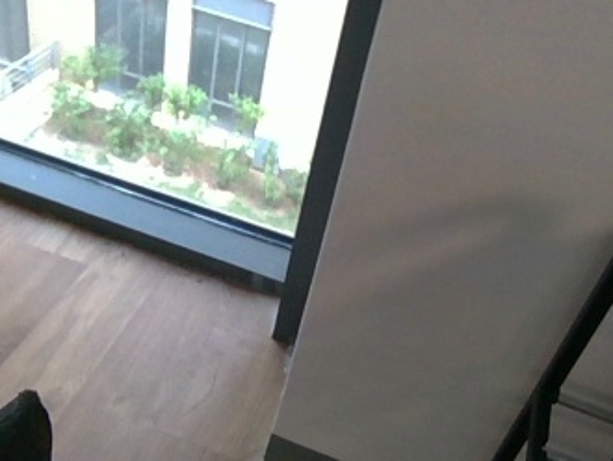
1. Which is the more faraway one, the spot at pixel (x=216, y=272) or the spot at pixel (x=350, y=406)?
spot at pixel (x=216, y=272)
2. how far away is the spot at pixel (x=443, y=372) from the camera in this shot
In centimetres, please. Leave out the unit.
61.7
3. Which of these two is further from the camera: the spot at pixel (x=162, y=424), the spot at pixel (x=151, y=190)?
spot at pixel (x=151, y=190)
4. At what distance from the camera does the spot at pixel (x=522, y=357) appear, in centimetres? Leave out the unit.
57.8
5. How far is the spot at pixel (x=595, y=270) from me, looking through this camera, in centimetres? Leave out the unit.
51.6
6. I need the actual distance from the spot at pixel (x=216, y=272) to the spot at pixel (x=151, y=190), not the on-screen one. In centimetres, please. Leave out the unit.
17.3
